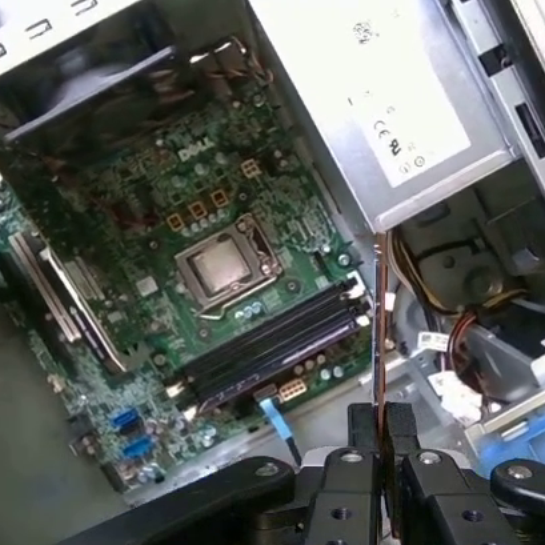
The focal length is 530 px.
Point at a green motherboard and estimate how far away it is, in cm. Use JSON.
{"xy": [193, 235], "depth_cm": 38.9}
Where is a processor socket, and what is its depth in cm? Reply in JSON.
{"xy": [232, 264], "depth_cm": 38.7}
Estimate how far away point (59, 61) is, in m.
0.239
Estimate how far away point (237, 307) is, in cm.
39.6
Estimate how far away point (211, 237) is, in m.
0.385
